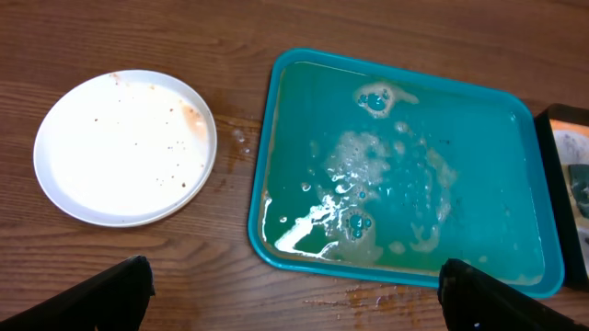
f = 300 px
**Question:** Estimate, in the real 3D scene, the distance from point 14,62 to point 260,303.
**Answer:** roughly 413 mm

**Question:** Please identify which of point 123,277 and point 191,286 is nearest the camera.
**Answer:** Should be point 123,277.

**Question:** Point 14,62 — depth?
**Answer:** About 361 mm.

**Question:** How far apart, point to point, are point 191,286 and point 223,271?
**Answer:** Estimated: 35 mm.

